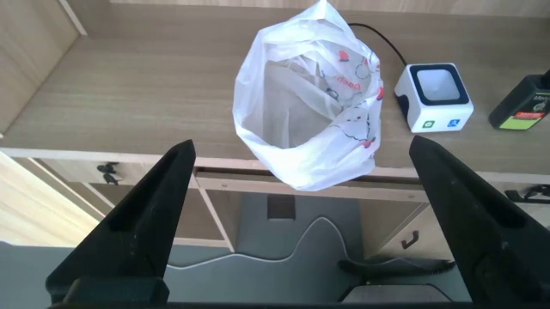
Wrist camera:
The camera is 0.395 m above the counter.
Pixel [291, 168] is 0.074 m above the counter.
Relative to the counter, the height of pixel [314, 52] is 0.033 m.
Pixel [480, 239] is 0.313 m above the counter.
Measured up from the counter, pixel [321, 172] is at 0.056 m.
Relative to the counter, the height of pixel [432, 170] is 0.301 m.
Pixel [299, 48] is 0.045 m above the counter.
